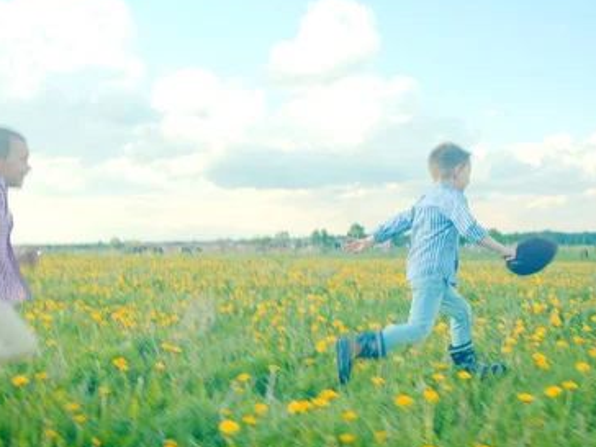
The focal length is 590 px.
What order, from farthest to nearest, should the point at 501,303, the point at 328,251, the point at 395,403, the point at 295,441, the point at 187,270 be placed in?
the point at 328,251
the point at 187,270
the point at 501,303
the point at 395,403
the point at 295,441

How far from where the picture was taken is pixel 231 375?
390 centimetres

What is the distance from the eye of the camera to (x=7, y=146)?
329 centimetres

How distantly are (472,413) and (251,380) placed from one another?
4.65ft

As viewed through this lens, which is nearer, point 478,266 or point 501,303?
point 501,303

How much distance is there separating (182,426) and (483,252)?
121ft

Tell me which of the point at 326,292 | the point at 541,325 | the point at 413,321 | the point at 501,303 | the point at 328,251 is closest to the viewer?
the point at 413,321

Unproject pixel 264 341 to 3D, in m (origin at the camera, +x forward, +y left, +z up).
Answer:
(4.81, 0.27, -0.96)

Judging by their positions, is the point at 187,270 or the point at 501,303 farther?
the point at 187,270

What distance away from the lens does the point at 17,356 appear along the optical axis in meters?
3.08

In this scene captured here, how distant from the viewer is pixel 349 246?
4615 mm

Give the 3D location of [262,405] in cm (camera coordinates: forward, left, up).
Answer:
(296, 18, -91)

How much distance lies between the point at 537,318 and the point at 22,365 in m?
4.94

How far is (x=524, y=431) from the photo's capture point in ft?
8.98

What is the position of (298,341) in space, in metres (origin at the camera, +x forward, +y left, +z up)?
(4.73, 0.00, -0.94)

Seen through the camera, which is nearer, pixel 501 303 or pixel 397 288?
pixel 501 303

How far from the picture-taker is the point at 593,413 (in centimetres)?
315

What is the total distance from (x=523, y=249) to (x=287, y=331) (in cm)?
207

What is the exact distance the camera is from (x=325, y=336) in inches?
200

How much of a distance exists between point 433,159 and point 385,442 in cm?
240

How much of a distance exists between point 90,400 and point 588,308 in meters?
5.71

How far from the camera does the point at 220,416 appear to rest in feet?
10.1

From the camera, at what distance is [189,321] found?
551 cm
